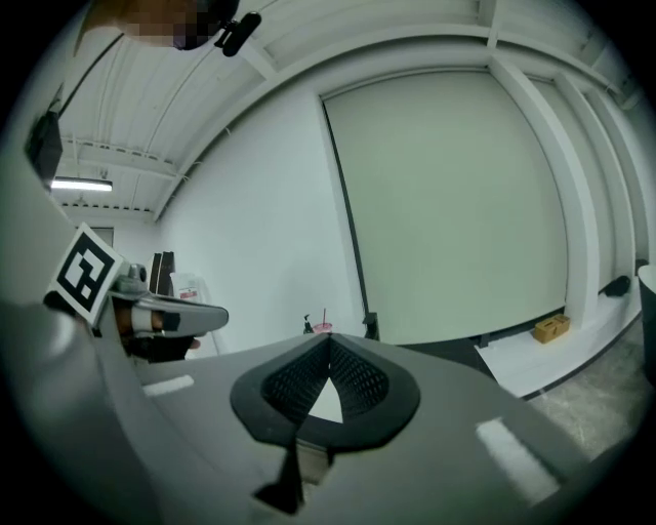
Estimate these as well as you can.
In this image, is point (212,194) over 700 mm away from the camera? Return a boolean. true
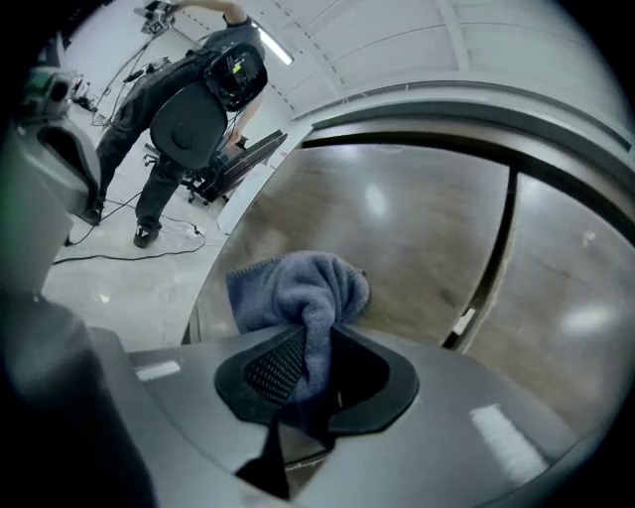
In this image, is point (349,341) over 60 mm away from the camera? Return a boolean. true
